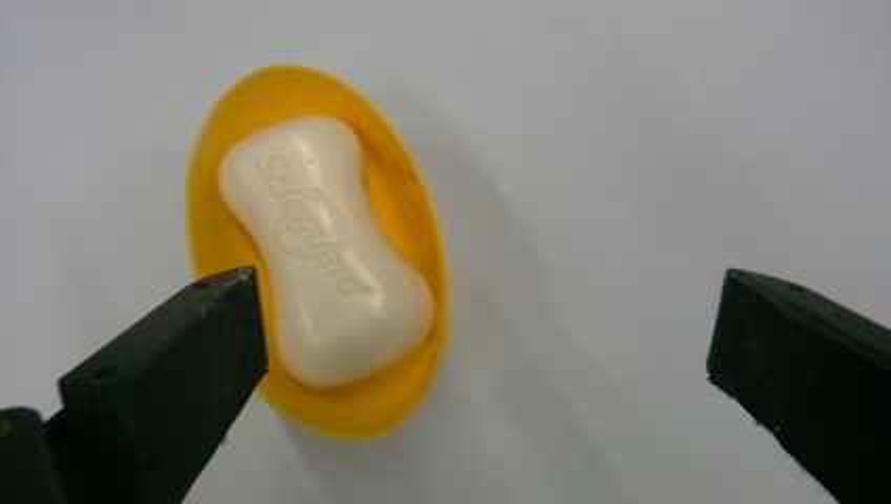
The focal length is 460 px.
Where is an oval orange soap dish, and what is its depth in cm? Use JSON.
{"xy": [417, 221], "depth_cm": 15.6}
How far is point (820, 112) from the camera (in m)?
0.231
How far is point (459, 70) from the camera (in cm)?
23.0
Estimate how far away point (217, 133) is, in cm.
15.5
